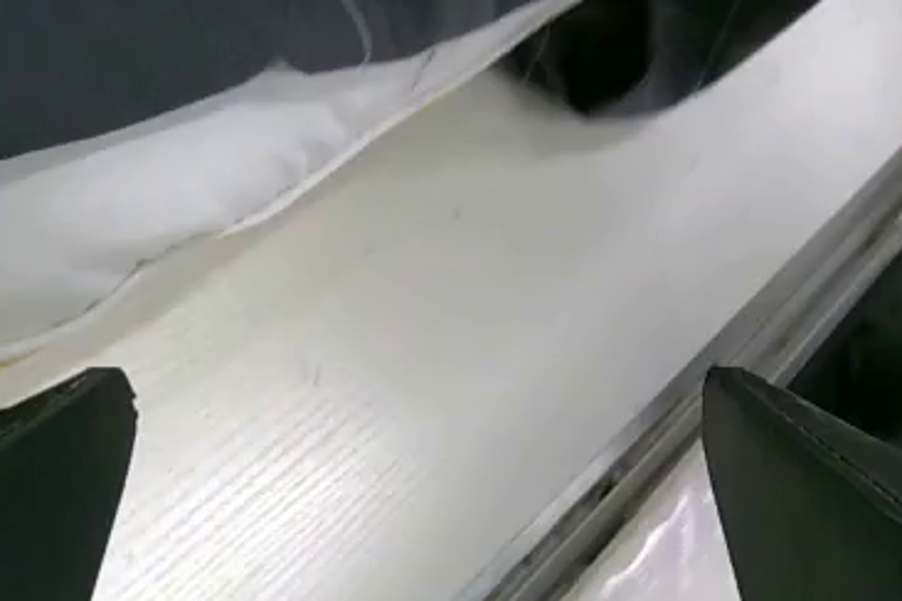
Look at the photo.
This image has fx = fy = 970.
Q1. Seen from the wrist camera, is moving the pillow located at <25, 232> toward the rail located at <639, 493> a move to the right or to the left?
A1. Right.

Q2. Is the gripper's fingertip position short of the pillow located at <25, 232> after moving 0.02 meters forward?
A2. Yes.

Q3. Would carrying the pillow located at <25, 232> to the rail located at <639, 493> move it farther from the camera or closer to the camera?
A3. Farther.

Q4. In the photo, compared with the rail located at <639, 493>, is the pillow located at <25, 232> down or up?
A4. Up.

